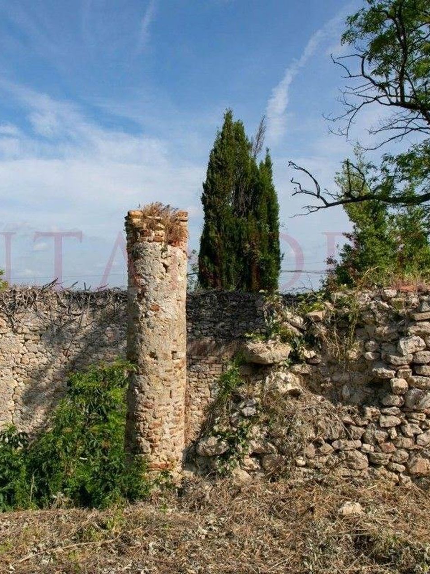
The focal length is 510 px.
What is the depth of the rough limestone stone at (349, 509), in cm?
414.1
